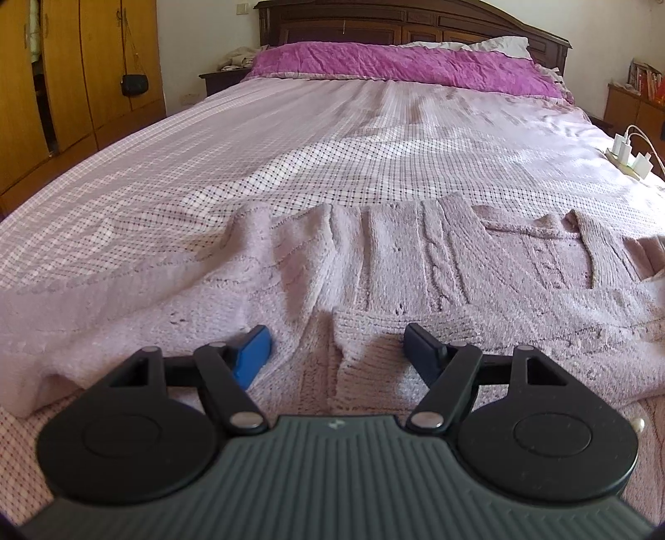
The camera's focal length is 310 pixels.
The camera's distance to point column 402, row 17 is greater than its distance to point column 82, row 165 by 1.051 meters.
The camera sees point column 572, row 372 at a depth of 0.133 meters.
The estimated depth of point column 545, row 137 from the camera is 0.613 meters.
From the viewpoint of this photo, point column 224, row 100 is 0.784 meters away.
